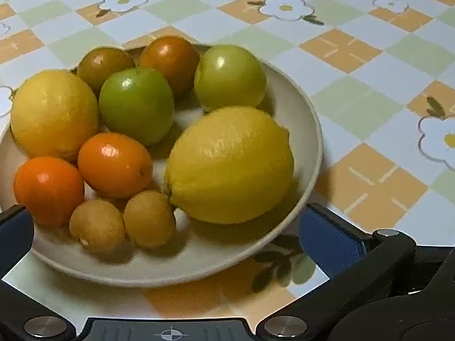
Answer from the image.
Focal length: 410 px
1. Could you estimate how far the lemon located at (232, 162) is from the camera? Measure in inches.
7 in
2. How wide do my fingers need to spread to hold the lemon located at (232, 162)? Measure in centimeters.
6 cm
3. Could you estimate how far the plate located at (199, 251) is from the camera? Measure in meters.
0.19 m
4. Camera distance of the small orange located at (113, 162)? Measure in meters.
0.21 m
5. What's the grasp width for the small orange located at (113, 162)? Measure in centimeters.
4 cm
